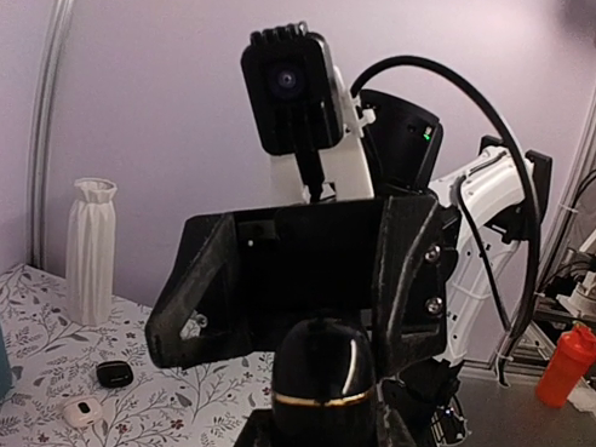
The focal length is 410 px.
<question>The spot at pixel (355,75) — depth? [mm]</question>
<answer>655 mm from the camera.</answer>
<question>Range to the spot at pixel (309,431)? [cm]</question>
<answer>The depth is 7.2 cm.</answer>
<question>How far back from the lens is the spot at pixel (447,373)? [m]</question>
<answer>I'd say 0.514 m.</answer>
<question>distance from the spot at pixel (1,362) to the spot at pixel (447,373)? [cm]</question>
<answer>Looks like 59.1 cm.</answer>
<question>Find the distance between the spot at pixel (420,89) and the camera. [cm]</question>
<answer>Its depth is about 65.7 cm.</answer>
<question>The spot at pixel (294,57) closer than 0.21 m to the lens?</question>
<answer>Yes.</answer>
